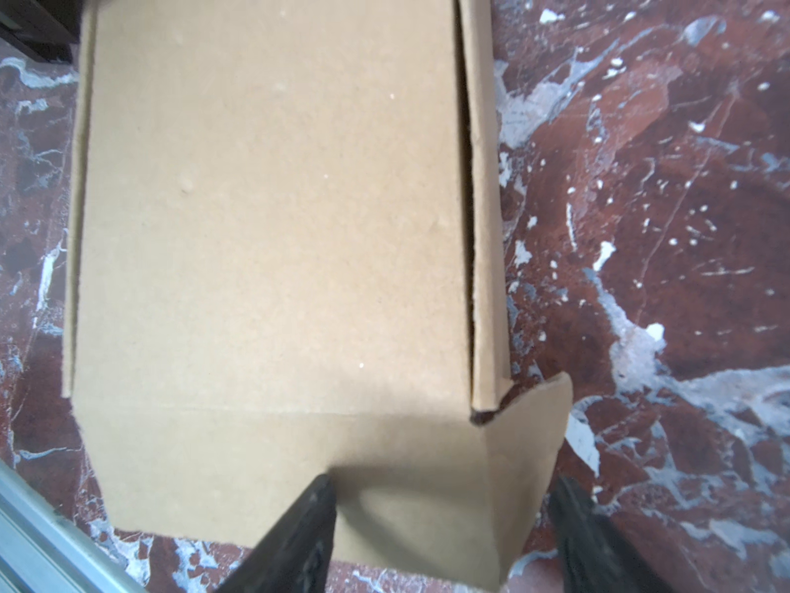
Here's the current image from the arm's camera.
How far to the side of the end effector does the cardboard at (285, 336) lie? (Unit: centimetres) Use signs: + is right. -4.3
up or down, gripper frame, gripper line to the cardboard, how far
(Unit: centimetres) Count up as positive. +3.5
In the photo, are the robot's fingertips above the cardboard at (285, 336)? no
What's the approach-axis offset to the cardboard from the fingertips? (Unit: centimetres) 2.1
